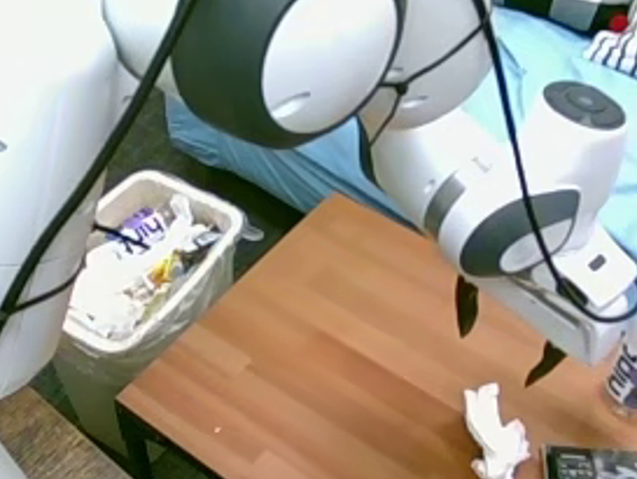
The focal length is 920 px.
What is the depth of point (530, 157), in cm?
69.3
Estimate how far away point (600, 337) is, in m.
0.80
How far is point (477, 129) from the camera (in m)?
0.74
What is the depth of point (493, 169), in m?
0.70
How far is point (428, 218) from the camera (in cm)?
72.2
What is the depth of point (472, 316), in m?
0.96
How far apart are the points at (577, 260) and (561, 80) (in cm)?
15.9
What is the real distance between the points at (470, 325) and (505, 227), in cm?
30.6
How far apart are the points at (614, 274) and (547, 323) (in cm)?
8.9
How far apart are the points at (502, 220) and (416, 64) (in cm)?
21.8
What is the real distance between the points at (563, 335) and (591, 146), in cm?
21.9
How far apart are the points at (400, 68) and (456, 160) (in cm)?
22.1
